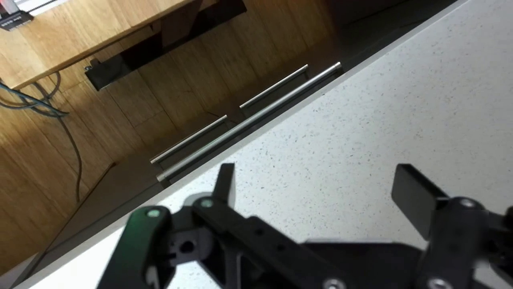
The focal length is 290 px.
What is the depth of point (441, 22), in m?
0.419
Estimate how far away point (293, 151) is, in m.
0.387
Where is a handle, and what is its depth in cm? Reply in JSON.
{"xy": [253, 119], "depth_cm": 46.2}
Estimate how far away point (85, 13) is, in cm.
43.7
